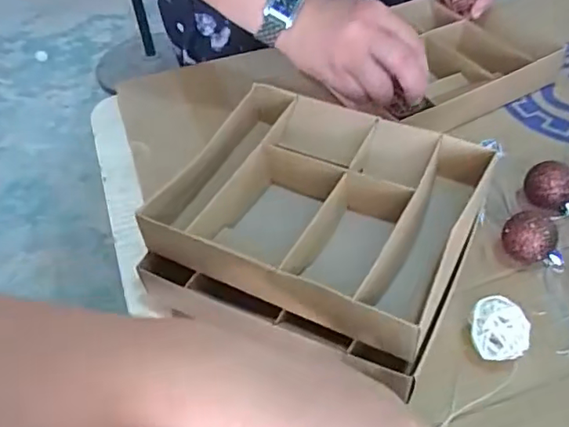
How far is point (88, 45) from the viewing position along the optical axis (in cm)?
220.5

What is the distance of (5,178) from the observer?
1672mm

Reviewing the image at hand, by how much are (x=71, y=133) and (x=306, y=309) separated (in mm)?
1642

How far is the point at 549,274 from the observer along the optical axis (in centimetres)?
42.9

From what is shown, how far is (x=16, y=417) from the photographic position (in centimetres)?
28.7

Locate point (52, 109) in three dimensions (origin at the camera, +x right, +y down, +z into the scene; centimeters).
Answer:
(-78.5, -35.1, 195.7)

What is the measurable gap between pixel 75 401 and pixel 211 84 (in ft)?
1.383

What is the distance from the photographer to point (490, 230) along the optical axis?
46.4cm

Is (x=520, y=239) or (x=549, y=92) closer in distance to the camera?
(x=520, y=239)

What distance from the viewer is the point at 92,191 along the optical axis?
1.624 meters

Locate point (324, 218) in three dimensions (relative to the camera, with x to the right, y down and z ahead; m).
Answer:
(0.028, 0.004, 0.398)

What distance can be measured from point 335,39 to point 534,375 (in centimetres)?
29.3

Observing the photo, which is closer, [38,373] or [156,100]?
[38,373]

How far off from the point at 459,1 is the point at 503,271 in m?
0.313

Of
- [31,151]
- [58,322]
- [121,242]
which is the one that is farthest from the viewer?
[31,151]

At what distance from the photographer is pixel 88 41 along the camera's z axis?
2210mm

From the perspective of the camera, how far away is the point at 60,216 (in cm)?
157.1

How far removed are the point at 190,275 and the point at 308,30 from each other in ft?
0.775

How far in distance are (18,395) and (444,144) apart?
0.316 metres

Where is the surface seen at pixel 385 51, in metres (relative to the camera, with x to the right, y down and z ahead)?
(0.080, -0.128, 0.457)

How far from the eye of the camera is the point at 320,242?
0.402 meters

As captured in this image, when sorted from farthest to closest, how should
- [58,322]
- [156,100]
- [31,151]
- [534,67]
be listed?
[31,151] > [156,100] > [534,67] > [58,322]

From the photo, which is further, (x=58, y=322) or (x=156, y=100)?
(x=156, y=100)
